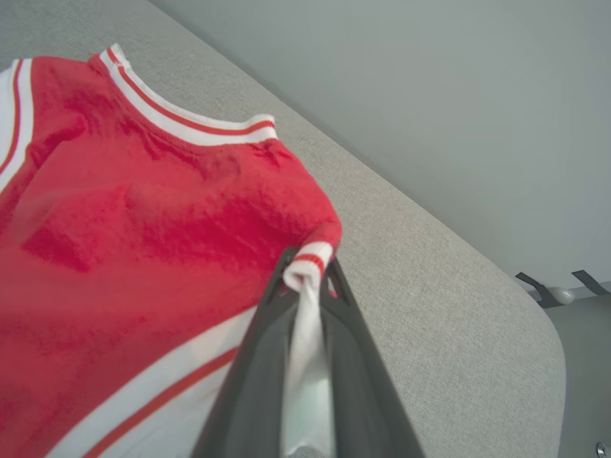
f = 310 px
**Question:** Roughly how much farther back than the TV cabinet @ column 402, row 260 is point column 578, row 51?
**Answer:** Not found.

**Question:** Compute the norm of the vector from point column 515, row 95 to the garment @ column 145, row 242.
**Answer:** Around 444 millimeters.

**Question:** For the log: distance between point column 137, row 164 and point column 18, row 180?
**Answer:** Around 72 millimeters.

**Question:** How far apart, point to point, are point column 437, row 252 and point column 463, row 100?
**Answer:** Around 234 millimeters.

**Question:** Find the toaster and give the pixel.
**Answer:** No toaster in view.

